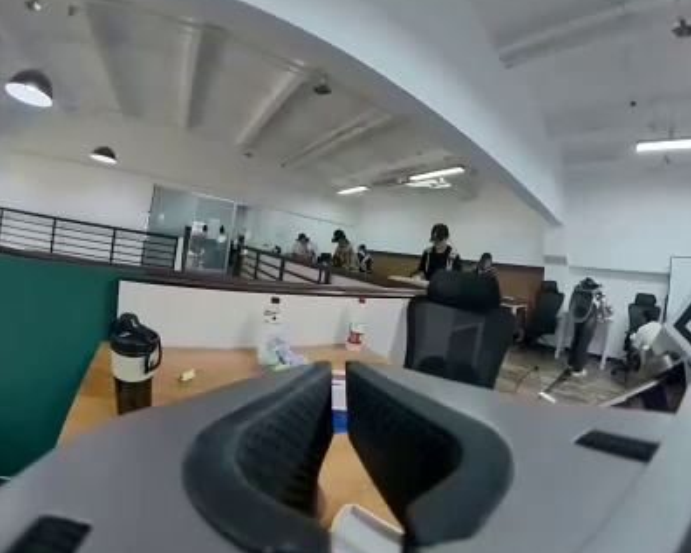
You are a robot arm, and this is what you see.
<question>Which is at less depth: pixel (206, 133) or the dark cup located at (131, 363)? Return JSON.</question>
<answer>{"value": "dark cup located at (131, 363)"}</answer>
<question>I'd like the distance from the camera to pixel (475, 157). I need it in feet. Return JSON.</question>
<answer>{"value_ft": 6.4}</answer>
<question>Please give distance of the dark cup located at (131, 363) from pixel (377, 70). I need it in feet. Return JSON.</question>
<answer>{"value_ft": 5.1}</answer>
